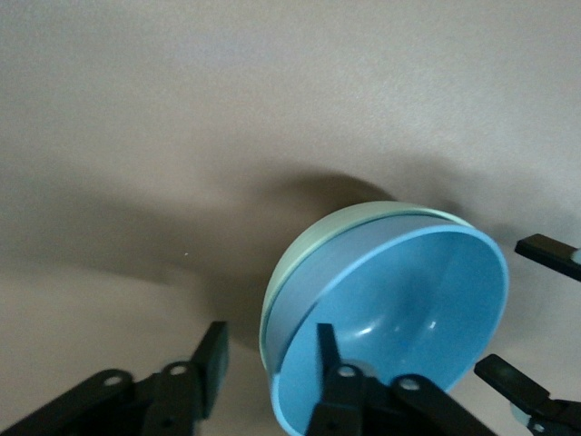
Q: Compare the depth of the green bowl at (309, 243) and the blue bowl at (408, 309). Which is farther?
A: blue bowl
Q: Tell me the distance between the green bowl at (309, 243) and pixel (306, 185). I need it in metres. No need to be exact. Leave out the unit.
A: 0.05
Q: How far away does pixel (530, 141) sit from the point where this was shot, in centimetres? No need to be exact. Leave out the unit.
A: 22
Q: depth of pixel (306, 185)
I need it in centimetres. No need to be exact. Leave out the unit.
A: 20
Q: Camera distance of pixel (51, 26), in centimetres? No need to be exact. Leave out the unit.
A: 15
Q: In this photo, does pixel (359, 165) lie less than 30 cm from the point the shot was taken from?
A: yes
